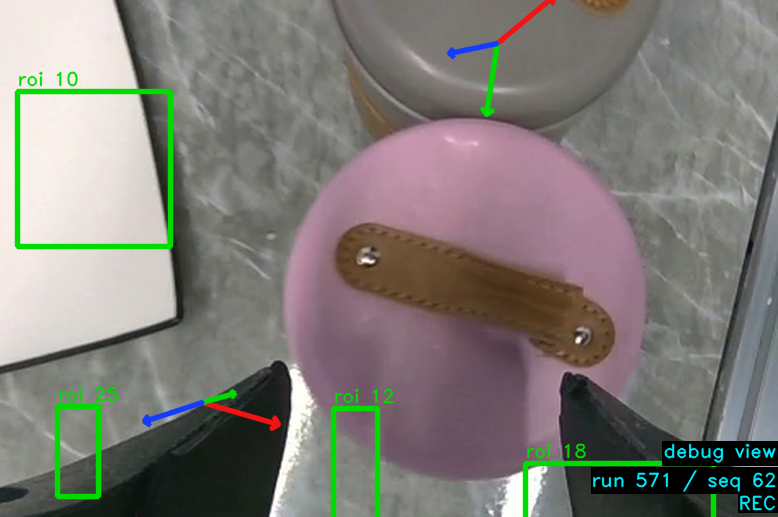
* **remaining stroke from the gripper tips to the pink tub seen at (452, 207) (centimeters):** 5.5
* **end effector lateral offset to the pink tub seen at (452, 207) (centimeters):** right: 0.6
